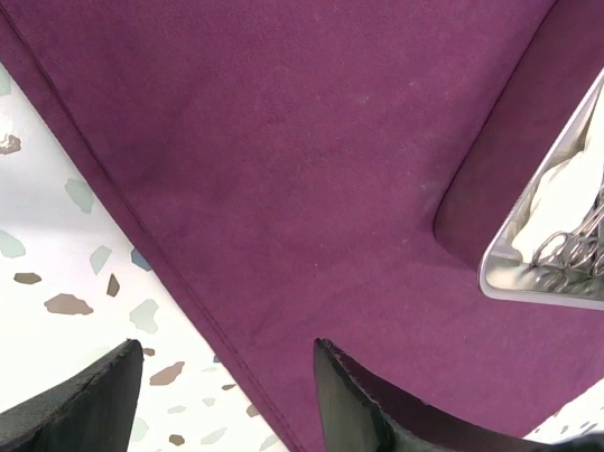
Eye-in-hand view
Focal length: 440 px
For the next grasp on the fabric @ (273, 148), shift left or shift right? Right
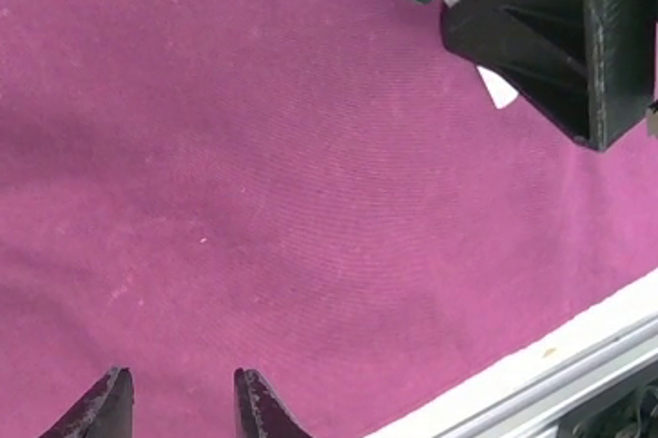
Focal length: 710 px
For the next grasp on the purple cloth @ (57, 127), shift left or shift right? Left
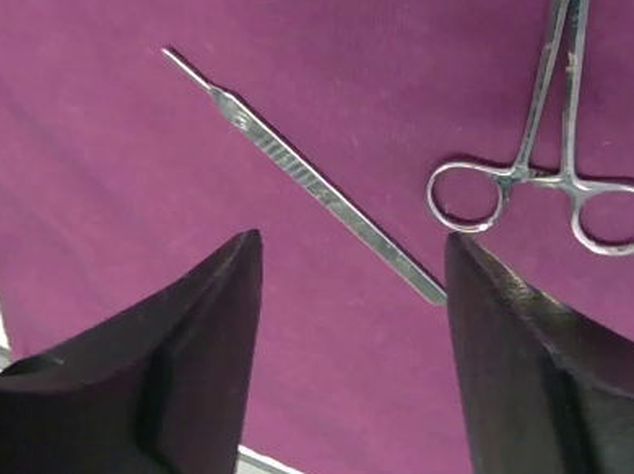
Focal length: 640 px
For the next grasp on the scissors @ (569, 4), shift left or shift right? Right
